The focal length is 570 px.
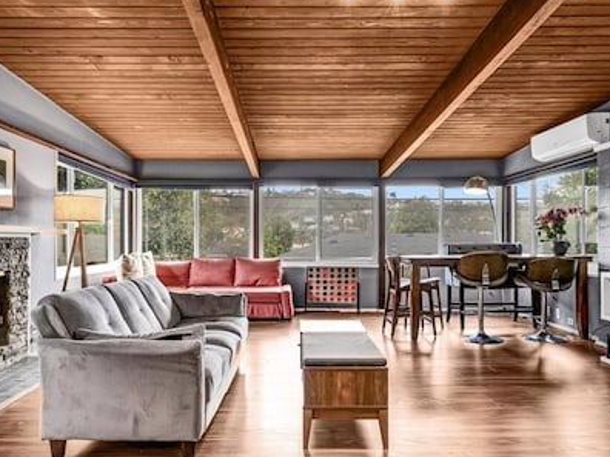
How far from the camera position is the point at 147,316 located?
418cm

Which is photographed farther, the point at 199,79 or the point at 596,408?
the point at 199,79

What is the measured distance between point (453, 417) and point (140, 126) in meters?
5.05

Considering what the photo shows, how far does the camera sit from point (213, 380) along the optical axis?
3150mm

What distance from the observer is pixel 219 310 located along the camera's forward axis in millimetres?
4979

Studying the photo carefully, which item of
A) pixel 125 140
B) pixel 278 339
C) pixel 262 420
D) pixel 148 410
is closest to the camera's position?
pixel 148 410

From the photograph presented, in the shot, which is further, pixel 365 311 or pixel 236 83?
pixel 365 311

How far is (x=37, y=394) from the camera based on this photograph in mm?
4094

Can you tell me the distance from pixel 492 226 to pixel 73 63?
246 inches

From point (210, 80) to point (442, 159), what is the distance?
453cm

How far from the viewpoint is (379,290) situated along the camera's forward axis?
860cm

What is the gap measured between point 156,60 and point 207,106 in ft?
4.36

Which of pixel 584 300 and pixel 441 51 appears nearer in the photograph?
pixel 441 51

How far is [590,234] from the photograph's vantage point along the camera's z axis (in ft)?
20.0

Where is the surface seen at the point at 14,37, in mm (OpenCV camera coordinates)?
(-2108, -1393, 4240)

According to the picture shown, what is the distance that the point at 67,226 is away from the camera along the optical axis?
628cm

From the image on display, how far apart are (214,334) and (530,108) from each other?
4.03 meters

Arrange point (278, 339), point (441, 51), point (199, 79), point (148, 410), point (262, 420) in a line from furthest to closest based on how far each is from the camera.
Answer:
point (278, 339)
point (199, 79)
point (441, 51)
point (262, 420)
point (148, 410)

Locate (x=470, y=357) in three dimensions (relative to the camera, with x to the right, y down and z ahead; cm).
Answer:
(150, 117, 505)

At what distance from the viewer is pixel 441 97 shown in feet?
16.7

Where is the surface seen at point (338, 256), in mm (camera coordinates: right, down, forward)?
(525, 430, 8811)

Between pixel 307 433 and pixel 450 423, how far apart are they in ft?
3.01

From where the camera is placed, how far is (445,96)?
4.92 m
